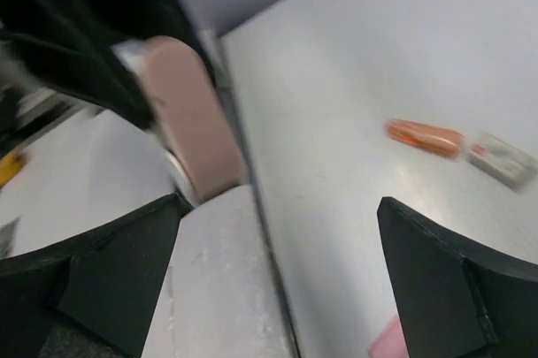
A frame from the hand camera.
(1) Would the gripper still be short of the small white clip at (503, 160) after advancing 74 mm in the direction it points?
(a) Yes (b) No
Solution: a
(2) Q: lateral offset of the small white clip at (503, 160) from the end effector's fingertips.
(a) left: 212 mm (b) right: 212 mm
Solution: b
